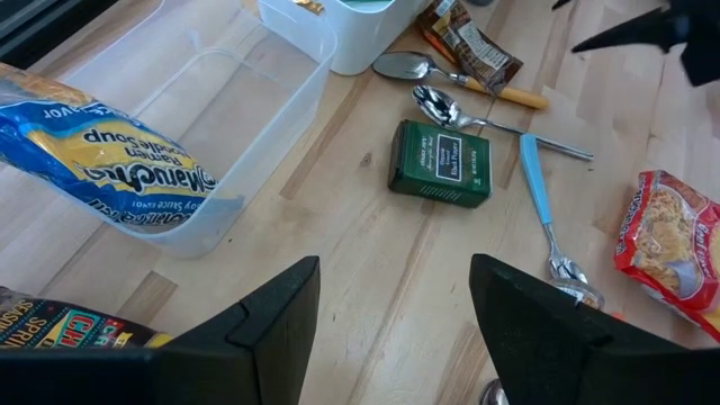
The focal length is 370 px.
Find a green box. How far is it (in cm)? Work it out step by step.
Position in the image: (441, 169)
Edges: (391, 153), (490, 174)
Size in the image = sqrt((490 - 391)^2 + (174 - 153)^2) = 101 px
Actual size ≈ 8.5 cm
Depth = focal length * actual size / size in the image = 370 * 8.5 / 101 = 31.1 cm
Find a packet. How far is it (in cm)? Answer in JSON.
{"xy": [668, 241], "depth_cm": 31.0}
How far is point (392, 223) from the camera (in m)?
0.306
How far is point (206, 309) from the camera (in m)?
0.253
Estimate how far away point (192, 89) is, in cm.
31.8
